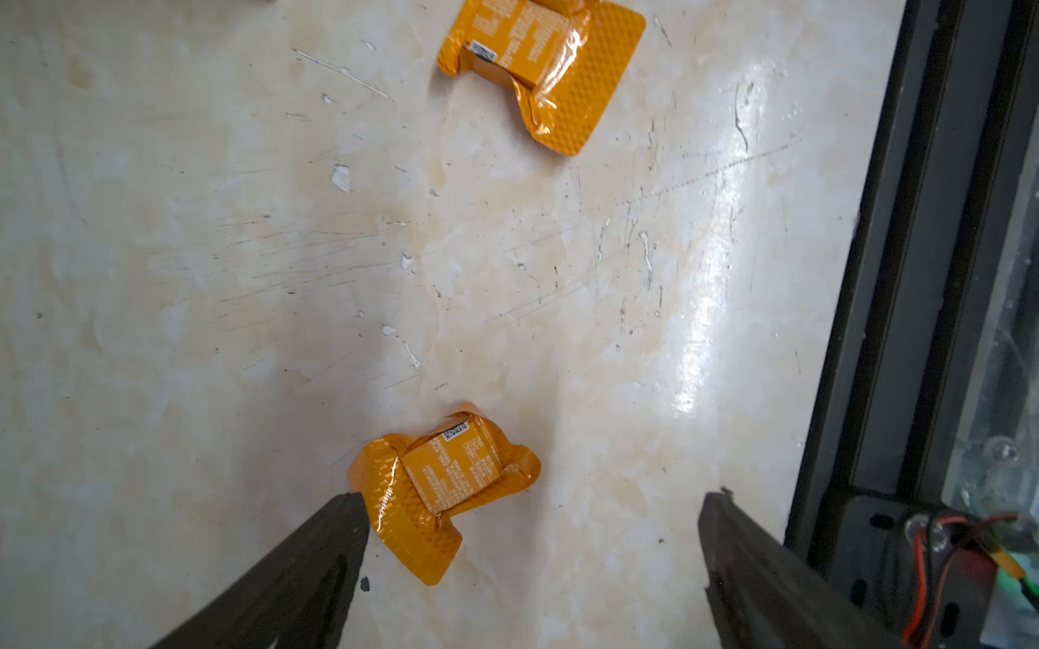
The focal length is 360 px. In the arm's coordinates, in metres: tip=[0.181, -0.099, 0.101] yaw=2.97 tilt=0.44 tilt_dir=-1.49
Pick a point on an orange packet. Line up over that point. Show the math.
Orange packet: pixel (423, 478)
Spot straight below the gripper: (544, 407)
Gap right in the image ≈ -0.057 m
Gap up in the image ≈ -0.028 m
Image right, in the arm's axes = (cos(yaw), sin(yaw)) = (cos(2.97), sin(2.97)) = (-0.985, 0.171)
Image up, in the arm's axes = (-sin(yaw), cos(yaw)) = (-0.171, -0.985)
Move = gap right * image right + gap up * image up = -0.057 * (-0.985, 0.171) + (-0.028) * (-0.171, -0.985) = (0.061, 0.018) m
Target = tip + move = (0.181, -0.099) + (0.061, 0.018) = (0.242, -0.081) m
Distance to move = sqrt(0.061^2 + 0.018^2) = 0.064 m
Lined up before the move (within 0.02 m)? 0.064 >= 0.02, so no
